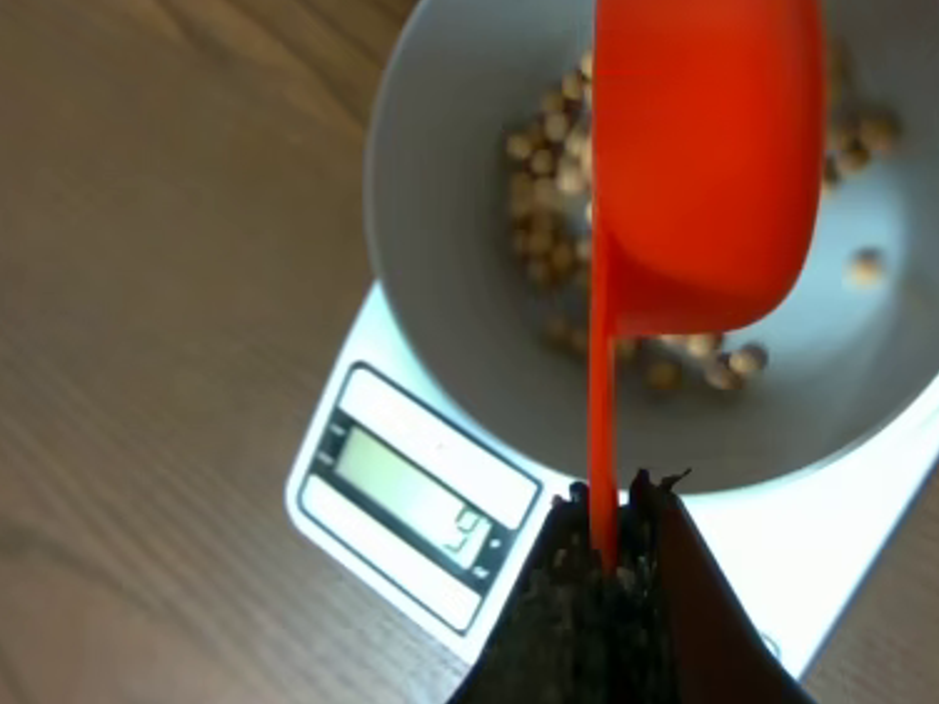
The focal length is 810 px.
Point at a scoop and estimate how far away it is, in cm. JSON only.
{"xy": [710, 26], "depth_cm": 10.1}
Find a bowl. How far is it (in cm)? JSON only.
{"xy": [860, 343], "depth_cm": 16.9}
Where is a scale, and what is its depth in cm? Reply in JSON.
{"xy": [415, 495], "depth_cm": 23.3}
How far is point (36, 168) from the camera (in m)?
0.30
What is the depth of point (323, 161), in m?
0.27
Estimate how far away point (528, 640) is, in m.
0.07
